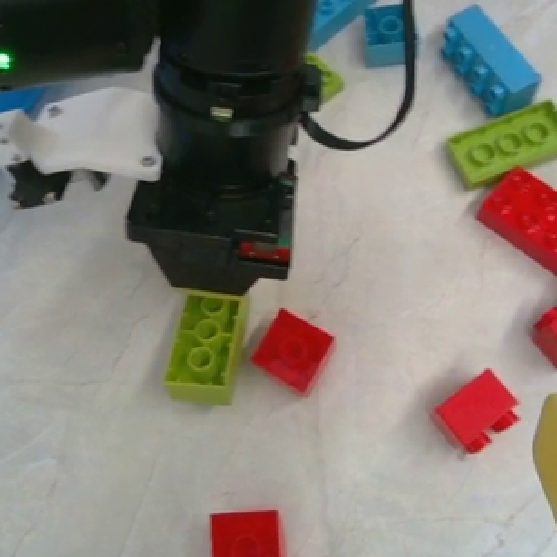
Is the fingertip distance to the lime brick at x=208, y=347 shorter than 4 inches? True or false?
False.
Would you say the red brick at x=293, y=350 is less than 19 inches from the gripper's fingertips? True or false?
True.
